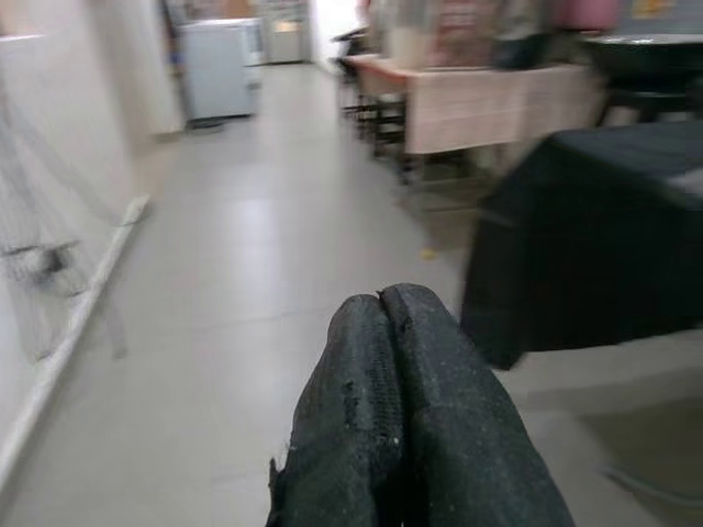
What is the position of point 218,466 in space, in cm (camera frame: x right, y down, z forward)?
(-28.2, 40.6, 88.8)

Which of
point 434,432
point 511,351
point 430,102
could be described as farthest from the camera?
point 430,102

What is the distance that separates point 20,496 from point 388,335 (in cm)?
109.7

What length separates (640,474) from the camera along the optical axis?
2.724 ft

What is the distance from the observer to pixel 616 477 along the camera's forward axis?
82.9 cm

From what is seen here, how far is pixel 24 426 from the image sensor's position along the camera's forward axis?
90.7 cm

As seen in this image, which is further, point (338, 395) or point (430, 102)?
point (430, 102)

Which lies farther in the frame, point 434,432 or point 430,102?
point 430,102

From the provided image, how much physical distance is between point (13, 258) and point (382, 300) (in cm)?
111.7

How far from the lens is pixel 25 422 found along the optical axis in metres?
0.91

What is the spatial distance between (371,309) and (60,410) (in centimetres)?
119.8

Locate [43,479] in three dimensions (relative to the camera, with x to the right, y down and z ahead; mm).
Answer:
(-620, 425, 876)

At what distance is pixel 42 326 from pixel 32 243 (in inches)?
7.47

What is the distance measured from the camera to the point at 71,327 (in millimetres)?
1135

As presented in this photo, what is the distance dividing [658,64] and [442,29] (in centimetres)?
47.4

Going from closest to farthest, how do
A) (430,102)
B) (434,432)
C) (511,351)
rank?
1. (434,432)
2. (511,351)
3. (430,102)

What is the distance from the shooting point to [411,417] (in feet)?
0.20

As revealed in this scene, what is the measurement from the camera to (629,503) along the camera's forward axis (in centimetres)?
79.6

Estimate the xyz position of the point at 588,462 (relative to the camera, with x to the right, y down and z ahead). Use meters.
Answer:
(0.435, 0.383, 0.857)

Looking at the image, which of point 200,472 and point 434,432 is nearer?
point 434,432

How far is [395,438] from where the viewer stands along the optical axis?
0.198ft

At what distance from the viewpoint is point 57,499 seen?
33.16 inches
